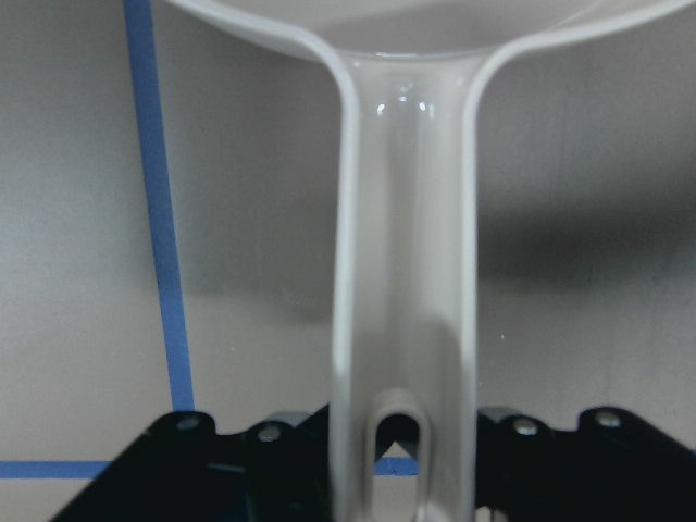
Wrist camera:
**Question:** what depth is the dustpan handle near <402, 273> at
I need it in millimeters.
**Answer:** 161 mm

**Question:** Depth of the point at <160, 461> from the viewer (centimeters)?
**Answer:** 9.6 cm

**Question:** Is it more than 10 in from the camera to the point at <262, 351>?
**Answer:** No

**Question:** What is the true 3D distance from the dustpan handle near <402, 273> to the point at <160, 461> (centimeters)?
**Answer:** 9.0 cm

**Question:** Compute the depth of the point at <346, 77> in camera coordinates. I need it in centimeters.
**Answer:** 15.7 cm

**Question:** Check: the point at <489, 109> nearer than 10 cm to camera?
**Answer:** No

